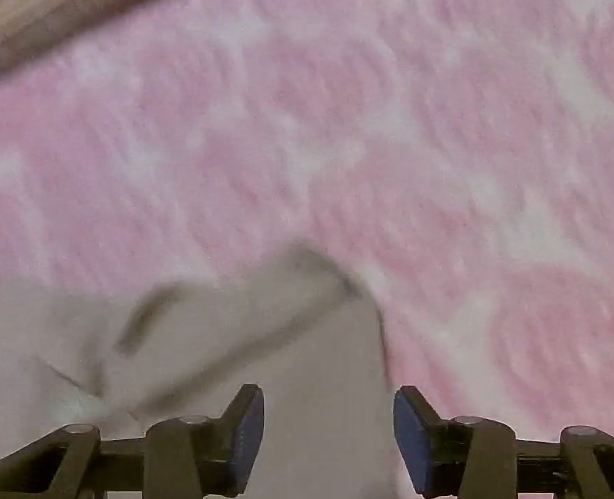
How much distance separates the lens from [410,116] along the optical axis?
41.4 centimetres

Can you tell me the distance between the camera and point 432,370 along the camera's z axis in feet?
1.077

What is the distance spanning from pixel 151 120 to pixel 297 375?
28.2 cm

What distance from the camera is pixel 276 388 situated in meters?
0.346

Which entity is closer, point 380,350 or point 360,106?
point 380,350

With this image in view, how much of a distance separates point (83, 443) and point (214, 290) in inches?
12.07

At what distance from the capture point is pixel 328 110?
0.434 metres

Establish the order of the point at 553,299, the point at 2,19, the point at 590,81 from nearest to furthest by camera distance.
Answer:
the point at 553,299 < the point at 590,81 < the point at 2,19

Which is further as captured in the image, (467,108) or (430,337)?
(467,108)

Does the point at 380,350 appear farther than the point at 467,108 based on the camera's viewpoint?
No

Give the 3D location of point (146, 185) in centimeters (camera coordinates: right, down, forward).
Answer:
(-14.1, -5.6, 44.4)

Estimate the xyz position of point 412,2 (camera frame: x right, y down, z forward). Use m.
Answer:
(0.102, -0.244, 0.470)

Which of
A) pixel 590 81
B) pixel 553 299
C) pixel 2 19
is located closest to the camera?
pixel 553 299

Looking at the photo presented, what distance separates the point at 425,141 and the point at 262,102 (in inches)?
5.84

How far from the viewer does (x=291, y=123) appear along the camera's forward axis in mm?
437

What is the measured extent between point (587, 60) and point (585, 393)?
0.293 meters

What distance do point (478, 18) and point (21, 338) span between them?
0.509 metres

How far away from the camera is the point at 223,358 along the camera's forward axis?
363 mm

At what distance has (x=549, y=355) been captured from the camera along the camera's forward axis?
31.3cm

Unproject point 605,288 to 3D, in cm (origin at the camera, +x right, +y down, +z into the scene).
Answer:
(20.6, 2.5, 32.2)

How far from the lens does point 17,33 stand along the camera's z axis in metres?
0.467

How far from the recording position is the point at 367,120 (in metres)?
0.421

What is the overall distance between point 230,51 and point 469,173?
0.868ft
